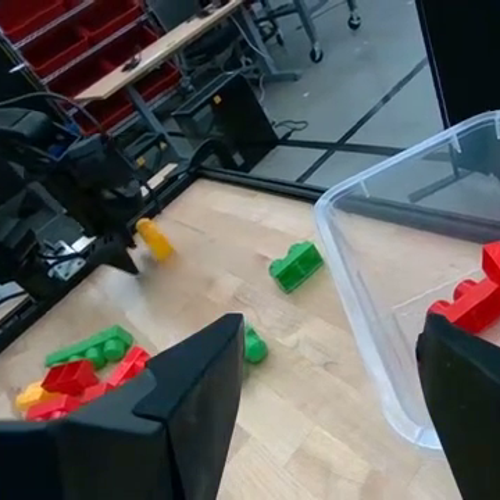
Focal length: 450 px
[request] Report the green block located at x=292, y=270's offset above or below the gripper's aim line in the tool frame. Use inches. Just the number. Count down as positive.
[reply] 6.2
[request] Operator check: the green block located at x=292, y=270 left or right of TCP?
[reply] left
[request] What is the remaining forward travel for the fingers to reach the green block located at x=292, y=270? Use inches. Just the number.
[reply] 16.2
